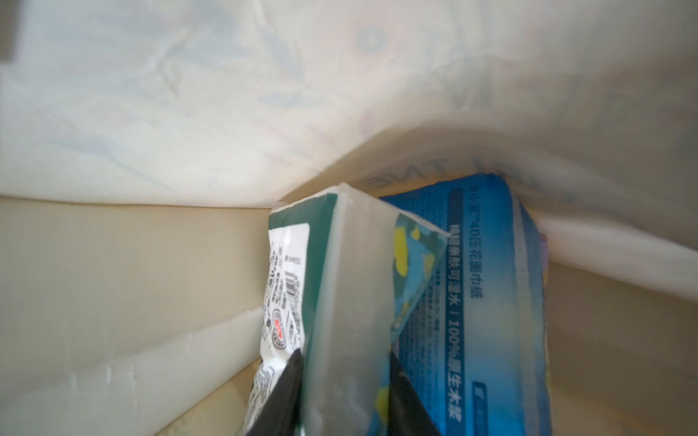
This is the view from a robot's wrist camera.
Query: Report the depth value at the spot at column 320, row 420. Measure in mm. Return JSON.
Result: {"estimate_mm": 61}
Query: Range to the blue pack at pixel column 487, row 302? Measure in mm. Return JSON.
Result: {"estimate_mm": 92}
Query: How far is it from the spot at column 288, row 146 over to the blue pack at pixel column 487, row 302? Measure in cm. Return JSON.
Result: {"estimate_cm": 9.0}
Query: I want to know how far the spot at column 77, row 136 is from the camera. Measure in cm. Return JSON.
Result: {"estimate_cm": 6.2}
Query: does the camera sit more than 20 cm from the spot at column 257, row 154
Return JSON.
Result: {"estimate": false}
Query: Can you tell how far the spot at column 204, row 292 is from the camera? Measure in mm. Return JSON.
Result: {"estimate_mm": 120}
